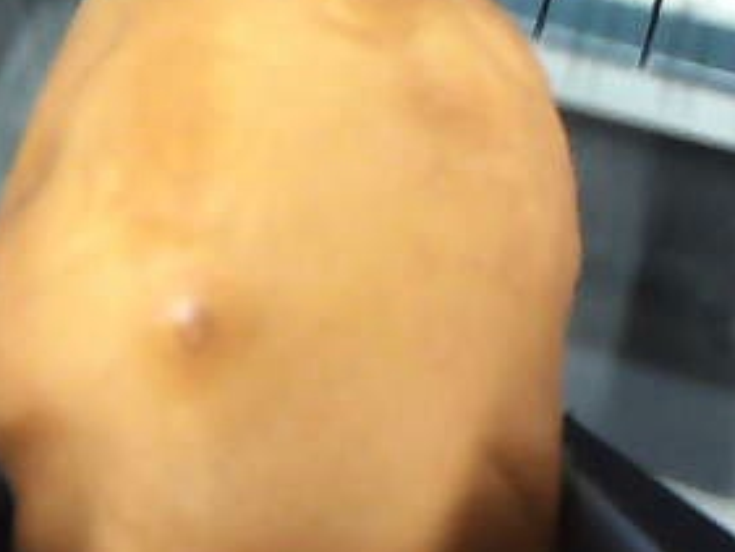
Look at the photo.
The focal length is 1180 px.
How far away does the potato at x=278, y=317 sit from the point where this was shot, in meters? Tell me briefly.
Answer:
Its depth is about 0.091 meters.
At what distance from the camera does pixel x=451, y=351 appear, in meters? Tell me briefly.
Answer:
Depth: 0.097 meters.
Work out how far pixel x=139, y=184 is from the camera's viewpoint. Give it in meters. Tell me briefly.
Answer:
Its depth is about 0.093 meters.
depth of pixel x=262, y=357
Give it in meters. Tell me briefly.
Answer:
Looks like 0.090 meters.
If I'm looking through this camera, how far away is pixel x=547, y=451, in meters? Tell me briefly.
Answer:
It's about 0.109 meters away.
How far does pixel x=95, y=51 lie from the point of view of this shot, in meters? Tell me briefly.
Answer:
0.107 meters.
